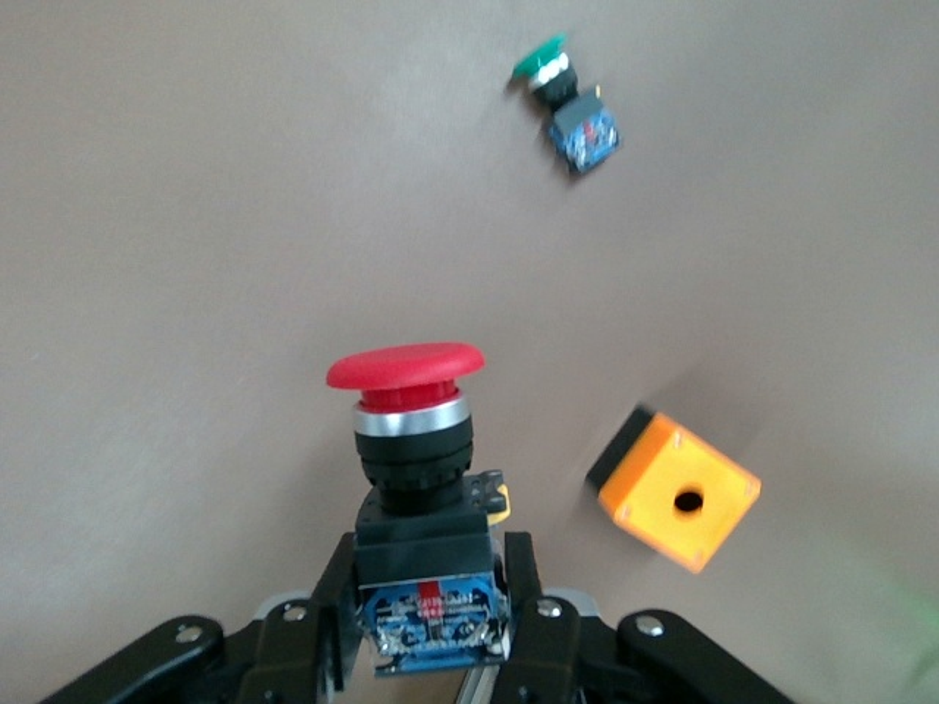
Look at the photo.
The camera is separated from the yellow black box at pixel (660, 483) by 36.9cm.
